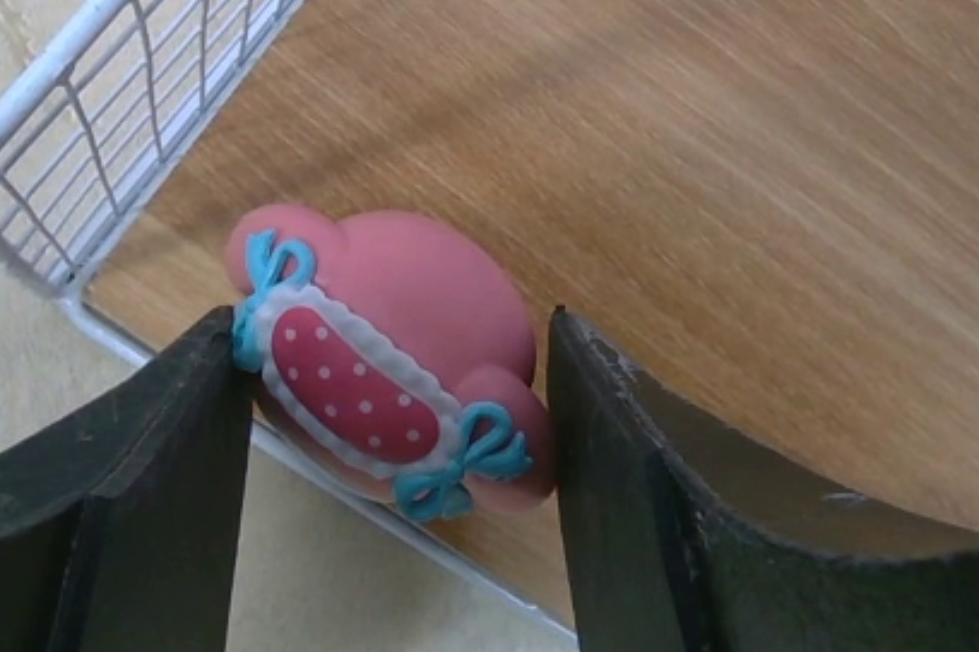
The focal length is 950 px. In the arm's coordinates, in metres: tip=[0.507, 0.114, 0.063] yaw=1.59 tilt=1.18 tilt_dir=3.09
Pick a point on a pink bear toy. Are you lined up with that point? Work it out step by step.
Pink bear toy: at (383, 330)
Spot straight below the gripper: (402, 332)
Gap right in the picture ≈ -0.006 m
Gap up in the picture ≈ -0.005 m
Picture right, in the arm's axes = (cos(yaw), sin(yaw)) = (cos(1.59), sin(1.59)) = (-0.019, 1.000)
Picture up, in the arm's axes = (-sin(yaw), cos(yaw)) = (-1.000, -0.019)
Move = gap right × picture right + gap up × picture up = -0.006 × (-0.019, 1.000) + (-0.005) × (-1.000, -0.019) = (0.005, -0.006) m
Goal = tip + move = (0.507, 0.114) + (0.005, -0.006) = (0.512, 0.108) m
Length of the move = √(0.005² + (-0.006)²) = 0.008 m
Lined up (within 0.02 m)? 0.008 < 0.02, so yes
